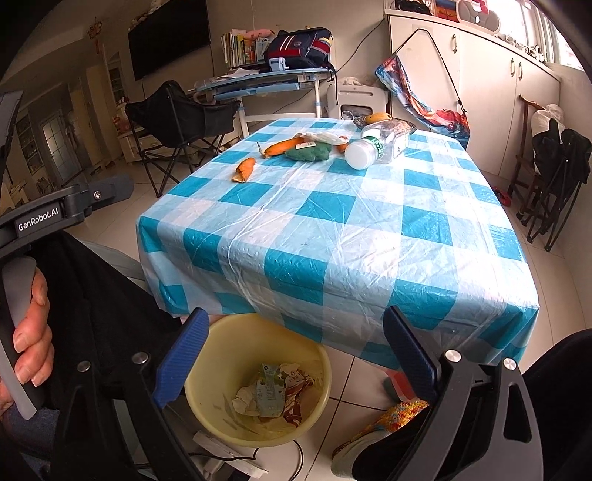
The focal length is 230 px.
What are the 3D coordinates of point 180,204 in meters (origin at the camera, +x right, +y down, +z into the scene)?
(-0.159, -0.061, 0.281)

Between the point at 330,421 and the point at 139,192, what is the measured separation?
1826 millimetres

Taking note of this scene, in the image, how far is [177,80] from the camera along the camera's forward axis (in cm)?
152.8

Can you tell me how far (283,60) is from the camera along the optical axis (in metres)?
0.853

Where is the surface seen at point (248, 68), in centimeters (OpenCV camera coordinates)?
(-33.8, -127.5, 121.9)

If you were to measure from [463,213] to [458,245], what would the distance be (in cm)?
6.7

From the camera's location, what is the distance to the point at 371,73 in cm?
109.0

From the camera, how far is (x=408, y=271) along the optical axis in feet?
0.544

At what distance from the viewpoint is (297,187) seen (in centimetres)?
28.3

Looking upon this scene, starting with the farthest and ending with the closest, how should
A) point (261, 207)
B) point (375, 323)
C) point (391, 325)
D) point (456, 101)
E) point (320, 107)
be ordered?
point (320, 107) > point (456, 101) > point (261, 207) > point (375, 323) > point (391, 325)

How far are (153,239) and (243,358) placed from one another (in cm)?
29.2

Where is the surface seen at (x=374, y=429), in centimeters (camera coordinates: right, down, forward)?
(15.2, 35.1, 32.0)

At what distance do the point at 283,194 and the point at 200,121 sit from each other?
0.990 m

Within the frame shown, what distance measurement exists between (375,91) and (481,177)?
1.069 meters

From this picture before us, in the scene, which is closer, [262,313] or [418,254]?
[418,254]

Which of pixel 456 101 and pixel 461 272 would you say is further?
pixel 456 101

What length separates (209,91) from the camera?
3.692ft

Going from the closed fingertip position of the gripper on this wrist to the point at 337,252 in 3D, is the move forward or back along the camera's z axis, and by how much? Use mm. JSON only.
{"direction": "forward", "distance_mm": 60}

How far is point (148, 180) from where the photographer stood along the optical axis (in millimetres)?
1530

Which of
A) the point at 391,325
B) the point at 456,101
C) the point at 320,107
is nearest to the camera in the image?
the point at 391,325

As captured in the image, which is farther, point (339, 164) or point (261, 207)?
point (339, 164)

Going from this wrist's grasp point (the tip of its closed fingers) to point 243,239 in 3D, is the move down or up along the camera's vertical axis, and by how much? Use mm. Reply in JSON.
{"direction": "up", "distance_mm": 45}

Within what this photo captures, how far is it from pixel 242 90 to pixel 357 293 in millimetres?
1344

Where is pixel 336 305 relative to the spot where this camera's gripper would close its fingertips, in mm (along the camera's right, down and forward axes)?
(35, 15, 70)

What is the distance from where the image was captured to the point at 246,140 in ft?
1.488

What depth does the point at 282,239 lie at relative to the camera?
0.680ft

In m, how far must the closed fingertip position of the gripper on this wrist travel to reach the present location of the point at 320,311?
0.096
